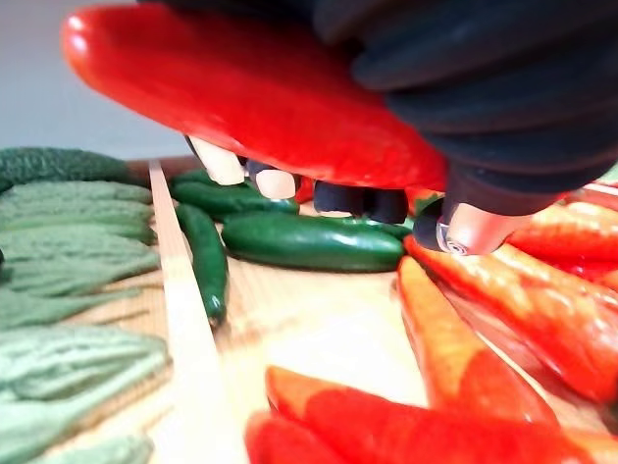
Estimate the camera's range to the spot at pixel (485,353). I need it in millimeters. 132 mm.
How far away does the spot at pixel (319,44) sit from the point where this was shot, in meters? 0.065 m.
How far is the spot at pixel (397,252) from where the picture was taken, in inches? 9.8 in.
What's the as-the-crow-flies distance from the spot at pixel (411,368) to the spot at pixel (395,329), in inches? 1.3 in.
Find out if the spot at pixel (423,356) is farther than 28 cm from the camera No.
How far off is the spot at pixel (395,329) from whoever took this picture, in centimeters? 19.4 cm.
